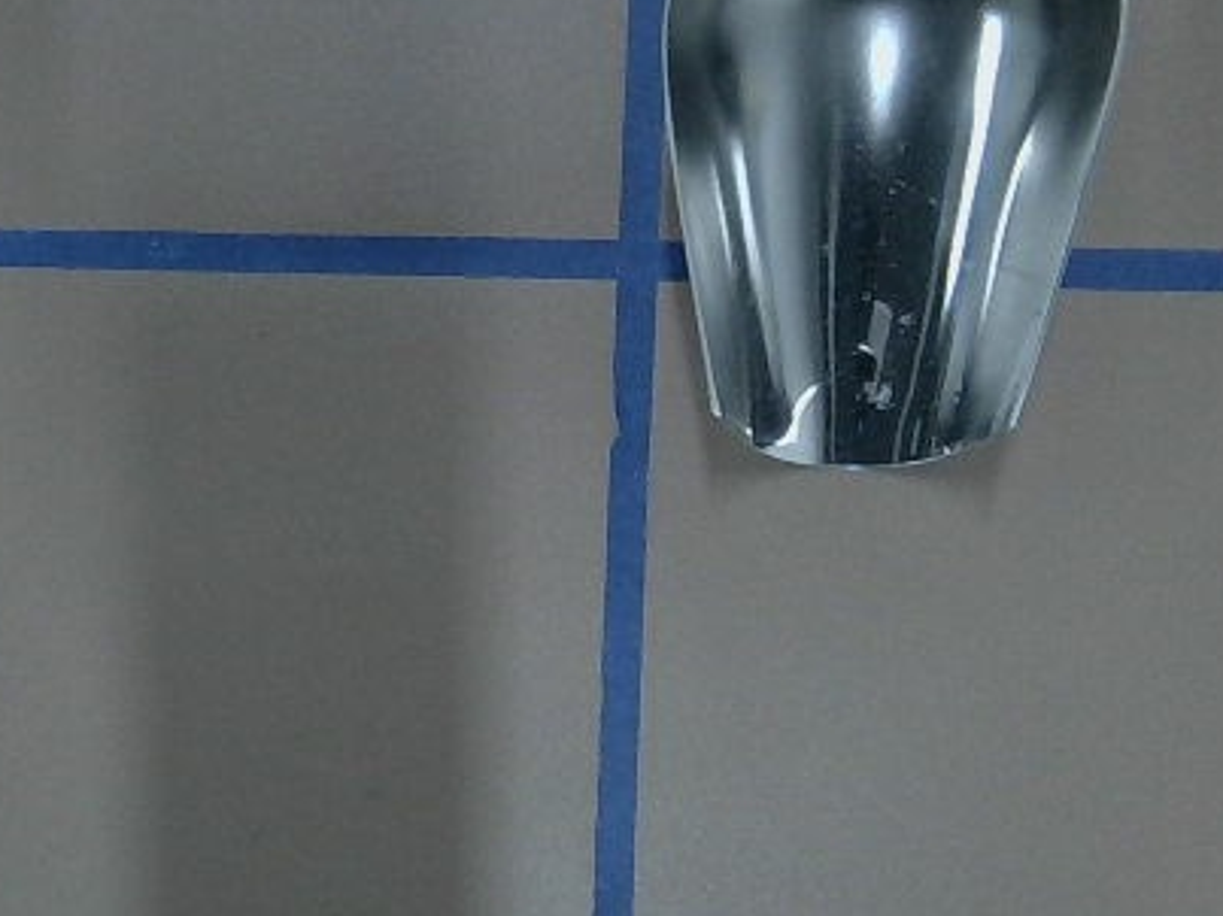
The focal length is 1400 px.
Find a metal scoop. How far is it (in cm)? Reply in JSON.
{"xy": [893, 98], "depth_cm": 30.4}
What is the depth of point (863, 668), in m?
0.348
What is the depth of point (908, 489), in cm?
34.5
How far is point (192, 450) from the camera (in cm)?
36.4
